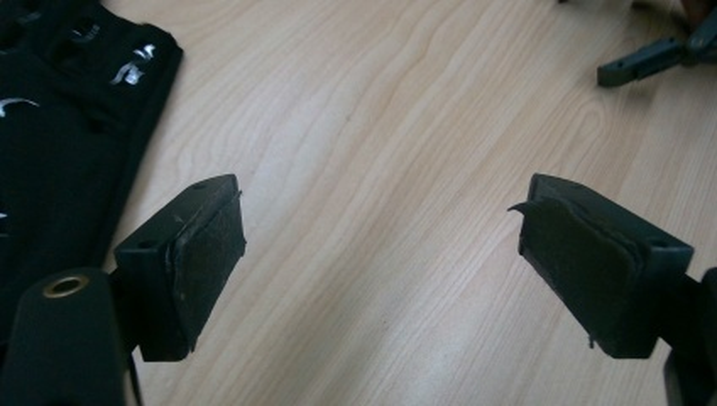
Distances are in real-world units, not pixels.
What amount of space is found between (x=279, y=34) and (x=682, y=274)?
22.6 cm

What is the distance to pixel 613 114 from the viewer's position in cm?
24.4

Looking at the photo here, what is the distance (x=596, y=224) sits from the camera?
7.5 cm

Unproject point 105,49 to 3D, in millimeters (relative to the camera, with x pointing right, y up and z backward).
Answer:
(-131, 79, -188)

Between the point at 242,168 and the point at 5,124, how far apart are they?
104mm

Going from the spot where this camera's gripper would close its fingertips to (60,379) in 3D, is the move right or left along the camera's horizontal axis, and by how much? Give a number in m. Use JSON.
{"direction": "left", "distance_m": 0.050}

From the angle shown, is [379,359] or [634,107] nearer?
[379,359]

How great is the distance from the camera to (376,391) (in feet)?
0.523

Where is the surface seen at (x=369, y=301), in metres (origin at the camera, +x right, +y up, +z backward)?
(0.005, -0.046, -0.173)

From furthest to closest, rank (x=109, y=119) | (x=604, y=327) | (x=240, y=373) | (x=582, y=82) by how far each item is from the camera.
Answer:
1. (x=582, y=82)
2. (x=109, y=119)
3. (x=240, y=373)
4. (x=604, y=327)

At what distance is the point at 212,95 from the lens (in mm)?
203

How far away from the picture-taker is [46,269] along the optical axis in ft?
0.478

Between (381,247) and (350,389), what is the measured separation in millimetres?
65

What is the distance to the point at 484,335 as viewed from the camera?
175 mm

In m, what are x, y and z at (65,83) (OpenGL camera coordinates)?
(-0.142, 0.058, -0.176)

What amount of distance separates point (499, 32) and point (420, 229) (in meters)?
0.164

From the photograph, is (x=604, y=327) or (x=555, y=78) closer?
(x=604, y=327)

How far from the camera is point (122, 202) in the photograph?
169mm

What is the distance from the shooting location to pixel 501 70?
0.243 metres

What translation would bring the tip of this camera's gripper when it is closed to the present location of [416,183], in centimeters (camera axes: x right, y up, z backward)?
(2.2, 1.3, -8.9)

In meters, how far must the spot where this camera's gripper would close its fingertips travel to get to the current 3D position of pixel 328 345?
0.084

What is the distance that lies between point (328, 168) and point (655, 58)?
0.212 metres

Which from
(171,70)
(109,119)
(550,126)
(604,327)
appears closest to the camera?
(604,327)

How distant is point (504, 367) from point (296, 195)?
0.130 metres

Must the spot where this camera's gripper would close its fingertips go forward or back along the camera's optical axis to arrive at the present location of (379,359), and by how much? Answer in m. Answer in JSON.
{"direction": "forward", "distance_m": 0.053}

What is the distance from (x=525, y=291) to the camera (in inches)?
7.34
